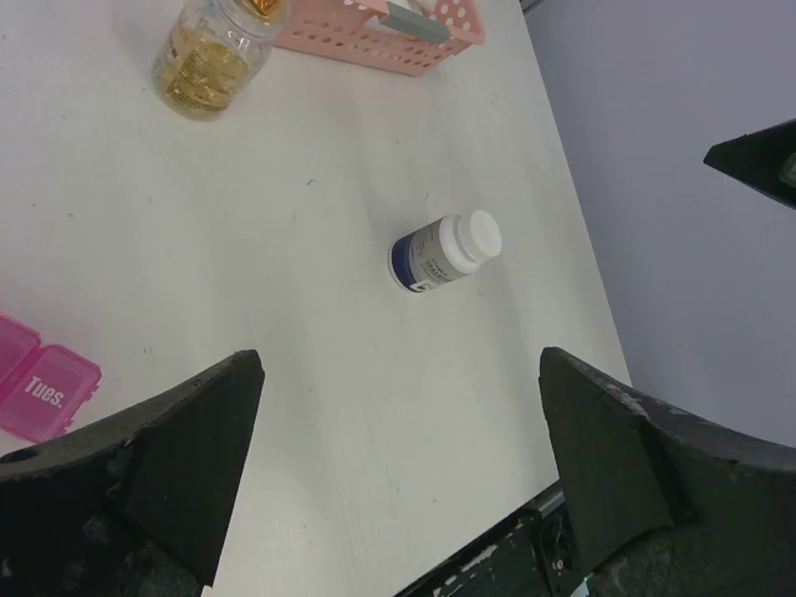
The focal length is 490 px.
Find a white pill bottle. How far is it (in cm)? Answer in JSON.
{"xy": [449, 249], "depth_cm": 36.7}
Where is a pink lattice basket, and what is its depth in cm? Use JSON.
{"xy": [325, 27], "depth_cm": 37.7}
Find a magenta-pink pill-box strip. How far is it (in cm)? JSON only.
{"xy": [45, 379], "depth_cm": 20.9}
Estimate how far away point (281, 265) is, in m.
0.336
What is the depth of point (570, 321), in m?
0.615
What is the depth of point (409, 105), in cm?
49.3
